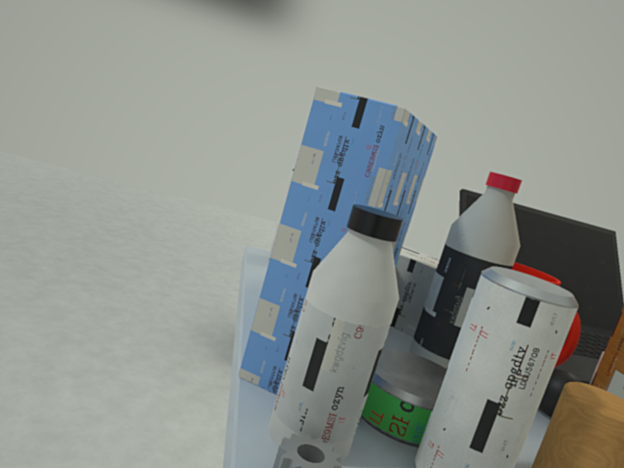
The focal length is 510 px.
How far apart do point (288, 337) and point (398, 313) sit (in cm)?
24.9

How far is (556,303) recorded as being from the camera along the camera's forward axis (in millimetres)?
265

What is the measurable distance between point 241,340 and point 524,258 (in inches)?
20.56

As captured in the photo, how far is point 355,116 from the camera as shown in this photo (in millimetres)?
322

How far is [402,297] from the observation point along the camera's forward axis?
56.9 cm

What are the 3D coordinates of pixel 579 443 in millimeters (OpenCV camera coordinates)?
(156, 122, 297)

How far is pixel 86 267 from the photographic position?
246.9 cm

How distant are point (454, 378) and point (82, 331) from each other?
1.83 meters

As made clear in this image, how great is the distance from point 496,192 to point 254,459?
32.1 centimetres

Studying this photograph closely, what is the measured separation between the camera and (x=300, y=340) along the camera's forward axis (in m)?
0.29

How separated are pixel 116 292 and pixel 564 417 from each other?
2.23 m

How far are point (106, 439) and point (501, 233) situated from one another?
48.81 inches

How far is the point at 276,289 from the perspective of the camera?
0.35 metres

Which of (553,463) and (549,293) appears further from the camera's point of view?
(553,463)

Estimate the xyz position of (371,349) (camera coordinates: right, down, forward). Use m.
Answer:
(0.033, 0.065, 0.285)

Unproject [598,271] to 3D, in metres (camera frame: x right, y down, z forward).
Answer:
(0.460, 0.060, 0.823)

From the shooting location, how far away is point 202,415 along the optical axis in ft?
5.08

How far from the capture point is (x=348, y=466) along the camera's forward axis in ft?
0.98

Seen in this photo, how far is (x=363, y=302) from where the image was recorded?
275mm

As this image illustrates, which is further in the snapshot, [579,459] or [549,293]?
[579,459]
